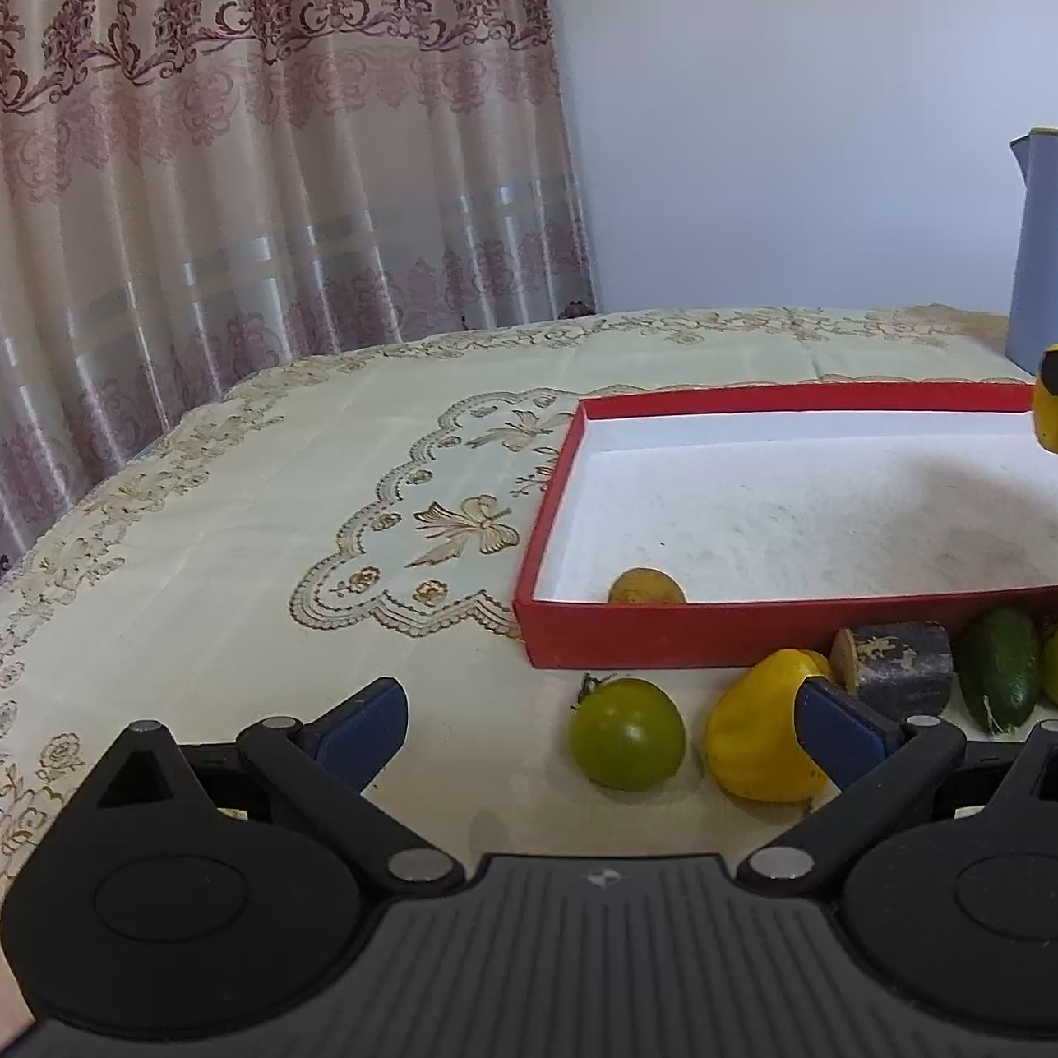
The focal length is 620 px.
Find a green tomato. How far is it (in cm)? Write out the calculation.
Position in the image: (628, 733)
Opposite edges: (566, 734), (686, 734)
Size in pixels = 686 - 566 = 120 px
True size ~ 3.6 cm
Depth = focal length * true size / size in pixels = 620 * 3.6 / 120 = 18.6 cm
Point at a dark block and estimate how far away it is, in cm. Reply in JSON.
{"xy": [903, 667], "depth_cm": 17.0}
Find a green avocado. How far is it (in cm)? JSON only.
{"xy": [1001, 676], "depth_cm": 16.7}
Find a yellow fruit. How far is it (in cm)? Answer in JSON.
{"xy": [759, 728], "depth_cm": 16.1}
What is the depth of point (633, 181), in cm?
118.1
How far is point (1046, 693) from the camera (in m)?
0.174
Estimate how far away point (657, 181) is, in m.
1.161
